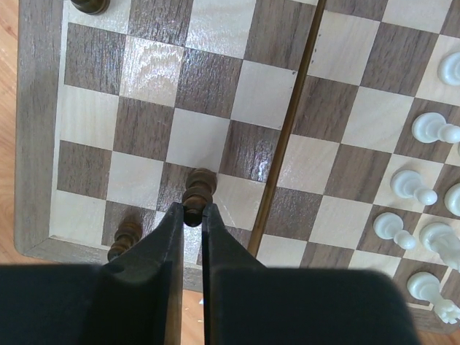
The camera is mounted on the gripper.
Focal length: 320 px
> How much distance separates the camera from the board at (156, 80)? A rough figure will do.
162 mm or so.
> How should I move, left or right, to get my gripper in line with the board at (156, 80)?
Left for the board at (156, 80).
